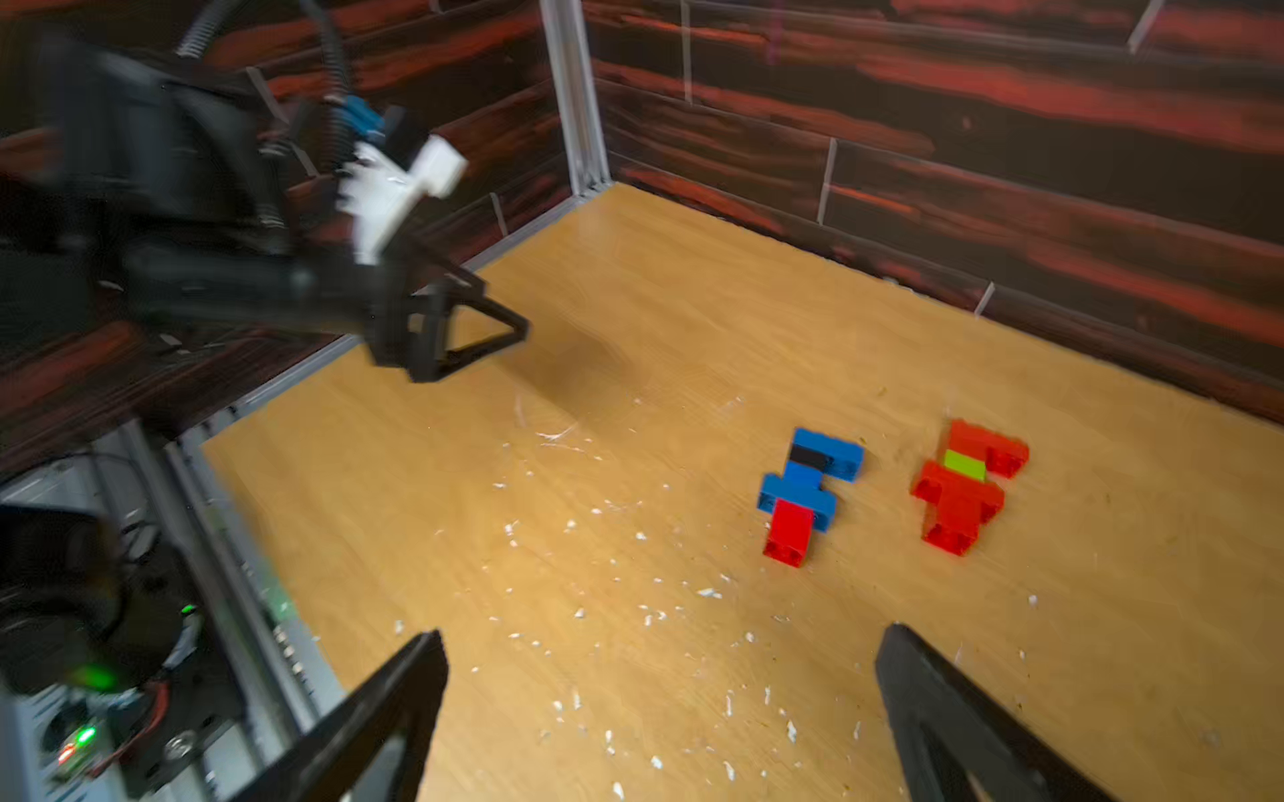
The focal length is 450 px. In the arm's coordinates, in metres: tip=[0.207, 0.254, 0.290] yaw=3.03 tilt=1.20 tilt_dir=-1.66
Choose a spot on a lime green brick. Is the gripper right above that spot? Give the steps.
Lime green brick: at (960, 463)
Where the gripper would land: (674, 778)
Error right in the picture: about 0.257 m
Error up in the picture: about 0.204 m
Picture right, in the arm's axes = (cos(yaw), sin(yaw)) = (cos(3.03), sin(3.03)) = (-0.994, 0.111)
Picture up, in the arm's axes = (-sin(yaw), cos(yaw)) = (-0.111, -0.994)
Move = error right * picture right + error up * picture up = 0.257 * (-0.994, 0.111) + 0.204 * (-0.111, -0.994) = (-0.278, -0.174) m
Goal = tip + move = (0.207, 0.254) + (-0.278, -0.174) = (-0.071, 0.080) m
Distance to move = sqrt((-0.278)^2 + (-0.174)^2) = 0.328 m
Lined up (within 0.02 m)? 0.328 >= 0.02, so no
